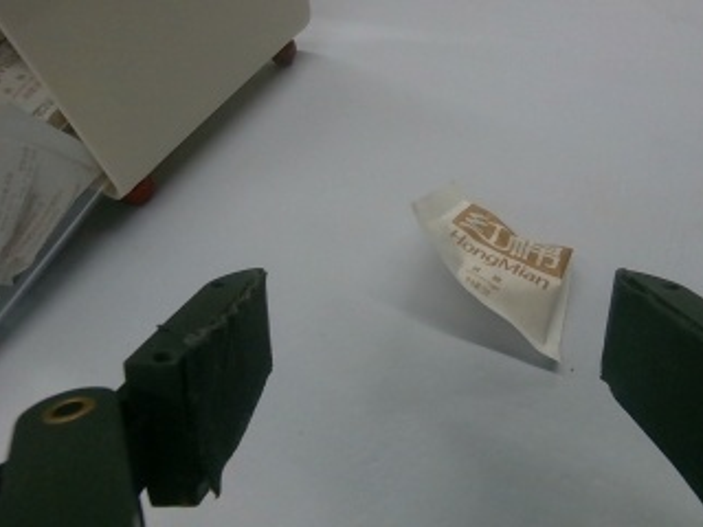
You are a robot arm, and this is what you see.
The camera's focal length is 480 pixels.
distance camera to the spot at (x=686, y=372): 0.071 metres
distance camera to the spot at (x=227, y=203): 0.217 metres
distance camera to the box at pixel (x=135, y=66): 0.189 metres
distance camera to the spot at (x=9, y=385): 0.176 metres
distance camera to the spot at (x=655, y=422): 0.079 metres
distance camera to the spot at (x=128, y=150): 0.198 metres
